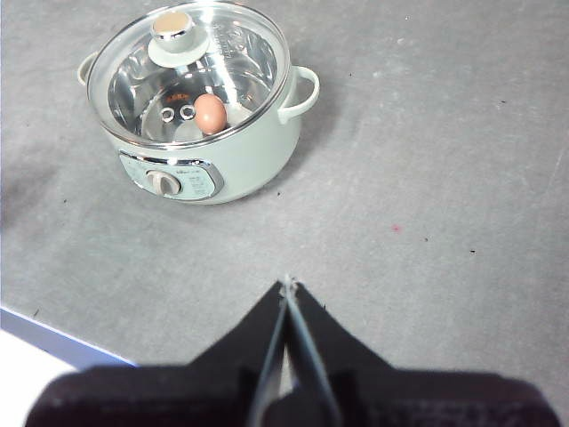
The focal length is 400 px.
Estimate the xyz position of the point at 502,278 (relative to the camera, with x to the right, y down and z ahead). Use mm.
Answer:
(235, 74, 448)

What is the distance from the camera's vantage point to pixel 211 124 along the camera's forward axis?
503 millimetres

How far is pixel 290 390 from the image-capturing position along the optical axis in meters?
0.405

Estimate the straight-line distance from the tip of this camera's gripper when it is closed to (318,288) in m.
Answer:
0.338

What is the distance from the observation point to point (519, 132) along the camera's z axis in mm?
538

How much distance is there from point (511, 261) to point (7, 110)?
77.0 centimetres

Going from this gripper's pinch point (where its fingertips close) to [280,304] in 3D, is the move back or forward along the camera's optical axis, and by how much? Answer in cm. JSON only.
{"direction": "back", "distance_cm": 2.5}

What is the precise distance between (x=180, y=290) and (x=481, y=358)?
0.339 meters

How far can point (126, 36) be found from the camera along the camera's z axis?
497 mm

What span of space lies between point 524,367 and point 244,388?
43.8cm

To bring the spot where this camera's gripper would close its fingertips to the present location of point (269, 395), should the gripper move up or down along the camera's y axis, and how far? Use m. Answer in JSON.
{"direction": "down", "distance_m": 0.018}

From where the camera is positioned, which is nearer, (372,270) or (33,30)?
(372,270)

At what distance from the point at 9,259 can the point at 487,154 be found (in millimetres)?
637

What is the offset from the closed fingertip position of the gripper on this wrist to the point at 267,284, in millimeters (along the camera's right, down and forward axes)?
(-29, 59, 340)

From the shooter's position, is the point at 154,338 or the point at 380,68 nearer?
the point at 154,338

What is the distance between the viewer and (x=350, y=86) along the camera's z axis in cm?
60.9

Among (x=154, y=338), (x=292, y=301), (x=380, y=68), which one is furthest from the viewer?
(x=380, y=68)

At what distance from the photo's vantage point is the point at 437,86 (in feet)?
1.938

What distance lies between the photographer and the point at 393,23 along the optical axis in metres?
0.666

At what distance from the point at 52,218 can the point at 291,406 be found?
547mm

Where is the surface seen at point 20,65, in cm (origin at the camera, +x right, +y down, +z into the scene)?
(-47.6, -25.9, 70.5)

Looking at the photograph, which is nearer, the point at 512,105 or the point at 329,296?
the point at 329,296

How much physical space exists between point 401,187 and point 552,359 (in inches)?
9.67

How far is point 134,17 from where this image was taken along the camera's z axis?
74.1 centimetres

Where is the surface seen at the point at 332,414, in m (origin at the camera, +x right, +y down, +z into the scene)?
(0.007, 0.036, 0.072)

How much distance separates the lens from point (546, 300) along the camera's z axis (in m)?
0.433

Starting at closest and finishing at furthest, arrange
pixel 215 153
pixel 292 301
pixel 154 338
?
pixel 292 301, pixel 215 153, pixel 154 338
